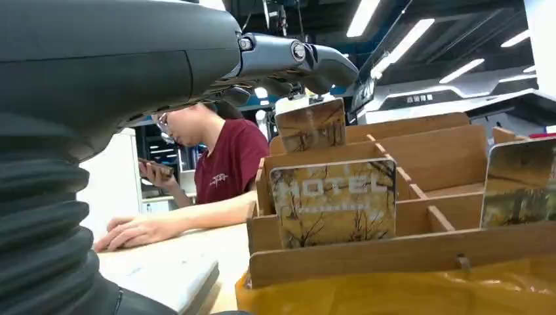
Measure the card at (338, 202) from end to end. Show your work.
Actual size ≈ 5.0 cm
Opposite edges: (276, 208), (395, 197)
Size in pixels = √((395 − 276)² + (208 − 197)²) = 120 px
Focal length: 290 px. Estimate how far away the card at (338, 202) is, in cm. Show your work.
Depth = focal length × actual size ÷ size in pixels = 290 × 5.0 ÷ 120 = 12.1 cm
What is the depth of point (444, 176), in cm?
23.3
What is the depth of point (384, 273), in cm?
12.1
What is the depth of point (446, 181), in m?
0.23
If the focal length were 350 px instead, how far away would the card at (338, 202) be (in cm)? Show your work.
Depth = focal length × actual size ÷ size in pixels = 350 × 5.0 ÷ 120 = 14.6 cm
